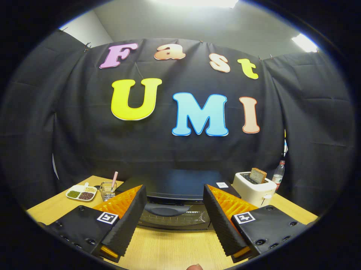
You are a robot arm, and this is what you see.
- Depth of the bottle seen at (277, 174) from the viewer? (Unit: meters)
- 0.440 m.
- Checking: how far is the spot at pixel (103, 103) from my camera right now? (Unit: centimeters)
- 66.2 cm.
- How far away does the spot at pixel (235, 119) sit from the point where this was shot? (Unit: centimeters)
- 76.1 cm.
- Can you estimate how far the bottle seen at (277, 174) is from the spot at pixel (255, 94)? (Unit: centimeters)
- 70.6 cm.
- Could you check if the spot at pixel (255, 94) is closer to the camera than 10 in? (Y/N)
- N.
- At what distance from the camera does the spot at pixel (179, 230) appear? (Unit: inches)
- 10.1 in.
